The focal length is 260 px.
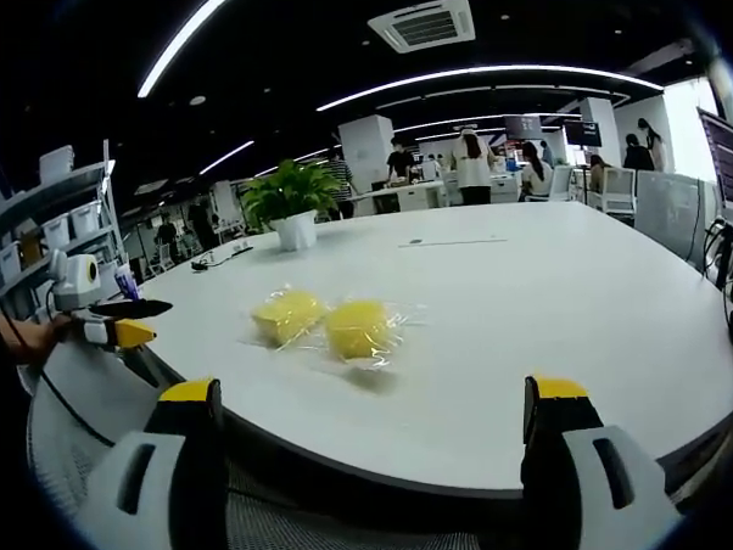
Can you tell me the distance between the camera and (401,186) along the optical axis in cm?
360.9

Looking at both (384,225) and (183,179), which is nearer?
(384,225)

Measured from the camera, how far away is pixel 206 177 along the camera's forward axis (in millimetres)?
5098

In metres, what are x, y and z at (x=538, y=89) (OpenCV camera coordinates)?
(3.500, -3.787, 3.299)

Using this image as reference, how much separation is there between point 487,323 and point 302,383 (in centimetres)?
23.4

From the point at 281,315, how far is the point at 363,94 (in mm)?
4431

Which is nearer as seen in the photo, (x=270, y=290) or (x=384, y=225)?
(x=270, y=290)

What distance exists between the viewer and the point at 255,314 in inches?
14.02

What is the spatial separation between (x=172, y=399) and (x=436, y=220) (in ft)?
3.036

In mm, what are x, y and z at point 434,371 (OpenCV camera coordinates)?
(68, 99, 244)

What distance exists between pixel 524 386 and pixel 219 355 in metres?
0.404

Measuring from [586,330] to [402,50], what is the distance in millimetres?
3114

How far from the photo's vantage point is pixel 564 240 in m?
0.477

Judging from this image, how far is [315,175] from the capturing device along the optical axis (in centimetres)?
85.6

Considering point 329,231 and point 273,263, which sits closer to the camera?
point 273,263

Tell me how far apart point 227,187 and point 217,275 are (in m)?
5.516

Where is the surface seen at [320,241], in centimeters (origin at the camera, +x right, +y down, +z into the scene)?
(-17.3, -12.6, 95.5)

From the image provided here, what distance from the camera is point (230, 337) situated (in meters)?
0.390

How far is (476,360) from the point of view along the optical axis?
9.47 inches

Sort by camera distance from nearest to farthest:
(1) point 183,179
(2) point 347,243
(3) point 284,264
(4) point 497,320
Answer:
(4) point 497,320
(3) point 284,264
(2) point 347,243
(1) point 183,179

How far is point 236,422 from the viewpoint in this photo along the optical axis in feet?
0.732

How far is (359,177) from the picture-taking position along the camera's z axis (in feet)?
18.771

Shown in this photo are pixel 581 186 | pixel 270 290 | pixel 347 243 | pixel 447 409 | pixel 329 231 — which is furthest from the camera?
pixel 581 186
